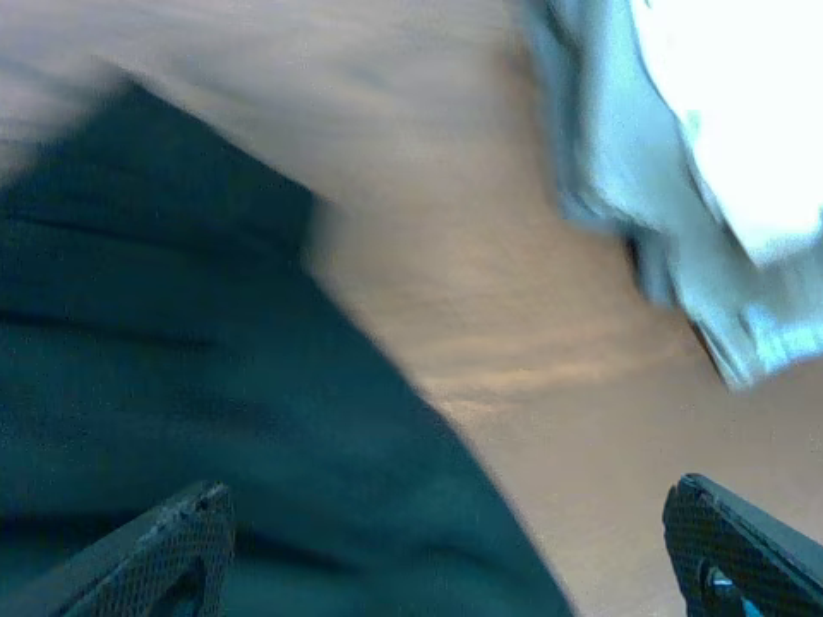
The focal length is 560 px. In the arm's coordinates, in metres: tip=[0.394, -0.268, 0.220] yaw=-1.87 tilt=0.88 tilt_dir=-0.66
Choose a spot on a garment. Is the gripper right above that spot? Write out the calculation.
Garment: at (136, 360)
Spot straight below the gripper: (276, 509)
Offset right in the image: about -0.078 m
Offset up in the image: about 0.071 m
Image right, in the arm's axes = (cos(yaw), sin(yaw)) = (cos(-1.87), sin(-1.87)) = (-0.295, -0.956)
Image up, in the arm's axes = (-sin(yaw), cos(yaw)) = (0.956, -0.295)
Move = offset right * image right + offset up * image up = -0.078 * (-0.295, -0.956) + 0.071 * (0.956, -0.295) = (0.091, 0.054) m
New position = tip + move = (0.394, -0.268) + (0.091, 0.054) = (0.485, -0.214) m
Distance to move = sqrt(0.091^2 + 0.054^2) = 0.106 m
Lined up (within 0.02 m)? 0.106 >= 0.02, so no
